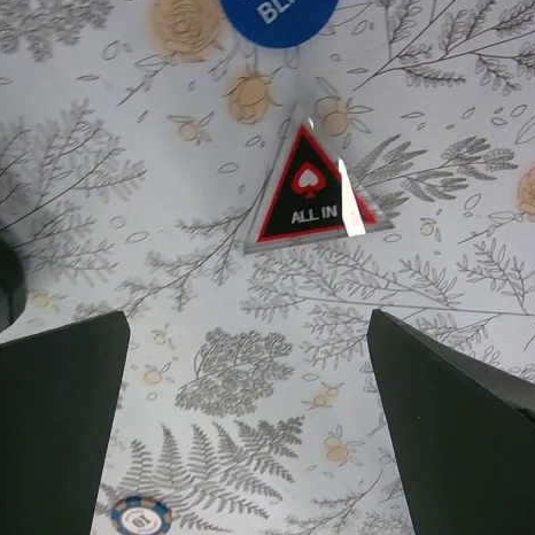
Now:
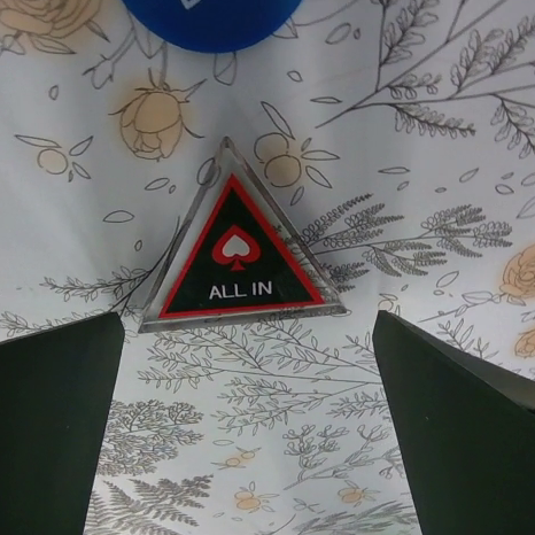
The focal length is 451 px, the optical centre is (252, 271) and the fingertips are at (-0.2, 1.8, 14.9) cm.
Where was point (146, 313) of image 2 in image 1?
[247, 241]
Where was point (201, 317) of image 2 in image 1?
[287, 240]
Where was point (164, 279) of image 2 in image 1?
[259, 211]
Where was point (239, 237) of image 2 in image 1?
[310, 170]
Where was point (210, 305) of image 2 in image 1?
[293, 229]
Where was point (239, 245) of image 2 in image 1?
[310, 177]
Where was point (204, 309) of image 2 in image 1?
[289, 232]
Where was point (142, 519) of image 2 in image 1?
[245, 471]
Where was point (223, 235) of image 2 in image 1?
[298, 170]
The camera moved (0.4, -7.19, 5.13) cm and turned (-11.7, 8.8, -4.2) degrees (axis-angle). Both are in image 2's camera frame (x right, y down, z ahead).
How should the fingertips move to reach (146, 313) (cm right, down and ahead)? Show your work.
Same point in image 1: (247, 241)
Lens distortion: small
Corrected for the turn = (247, 241) rotated by (11.7, -8.8, 4.2) degrees = (181, 142)
Shift in y = 142 − 313 = -171 px
Pixels from centre = 142 − 271 = -129 px
Depth = (focal length × move down − pixels from centre × move ahead) ÷ shift = (451 × (-7.19) − (-129) × 5.13) ÷ (-171) = (-3242.69 − (-661.77)) ÷ (-171) = -2580.92 ÷ (-171) = 15.1 cm
Right of the camera = (x − centre x) × depth ÷ focal length = (146 − 252) × 15.1 ÷ 451 = -3.5 cm
Down from the camera = (y − centre y) × depth ÷ focal length = (313 − 271) × 15.1 ÷ 451 = 1.4 cm
Offset = (right, down, depth) − fingertips = (-3.5, 1.4, 15.1) − (-0.2, 1.8, 14.9) = (-3.3, -0.4, 0.2) cm
Between the fingers? maybe
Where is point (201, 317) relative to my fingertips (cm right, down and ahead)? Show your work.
Same point in image 1: (287, 240)
Lens distortion: small
Corrected for the turn = (287, 240) rotated by (11.7, -8.8, 4.2) degrees = (223, 145)
Shift in y = 145 − 317 = -172 px
Pixels from centre = 145 − 271 = -126 px
Depth = (focal length × move down − pixels from centre × move ahead) ÷ shift = (451 × (-7.19) − (-126) × 5.13) ÷ (-172) = (-3242.69 − (-646.38)) ÷ (-172) = -2596.31 ÷ (-172) = 15.1 cm
Right of the camera = (x − centre x) × depth ÷ focal length = (201 − 252) × 15.1 ÷ 451 = -1.7 cm
Down from the camera = (y − centre y) × depth ÷ focal length = (317 − 271) × 15.1 ÷ 451 = 1.5 cm
Offset = (right, down, depth) − fingertips = (-1.7, 1.5, 15.1) − (-0.2, 1.8, 14.9) = (-1.5, -0.3, 0.2) cm
Between the fingers? yes
